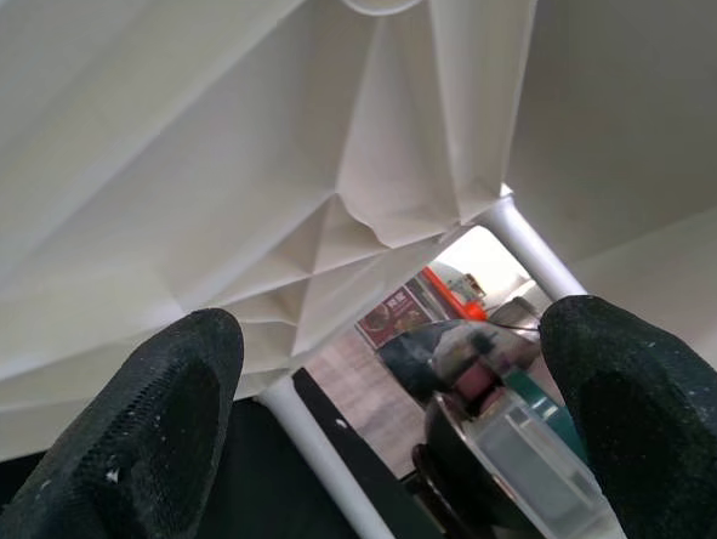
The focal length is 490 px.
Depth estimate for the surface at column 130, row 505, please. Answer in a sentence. The estimated depth of the surface at column 130, row 505 from the camera is 6.0 centimetres.
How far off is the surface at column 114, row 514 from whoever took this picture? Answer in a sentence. Measured from the camera, the surface at column 114, row 514 is 5.9 centimetres away.
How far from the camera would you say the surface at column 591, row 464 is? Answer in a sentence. Seen from the camera, the surface at column 591, row 464 lies at a depth of 8.3 centimetres.
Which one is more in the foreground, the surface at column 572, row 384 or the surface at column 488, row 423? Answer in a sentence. Comparing how far the surface at column 572, row 384 and the surface at column 488, row 423 are from the camera, the nearer is the surface at column 572, row 384.
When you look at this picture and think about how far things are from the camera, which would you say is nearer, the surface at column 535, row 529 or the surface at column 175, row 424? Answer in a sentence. Checking the surface at column 535, row 529 against the surface at column 175, row 424, the one with less depth is the surface at column 175, row 424.
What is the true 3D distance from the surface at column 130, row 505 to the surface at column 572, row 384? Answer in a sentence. The estimated distance from the surface at column 572, row 384 to the surface at column 130, row 505 is 7.2 centimetres.
